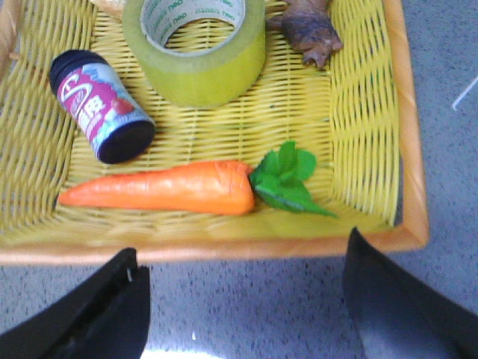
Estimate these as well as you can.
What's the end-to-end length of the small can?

9.2 centimetres.

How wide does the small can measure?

4.3 centimetres.

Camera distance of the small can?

26.1 centimetres.

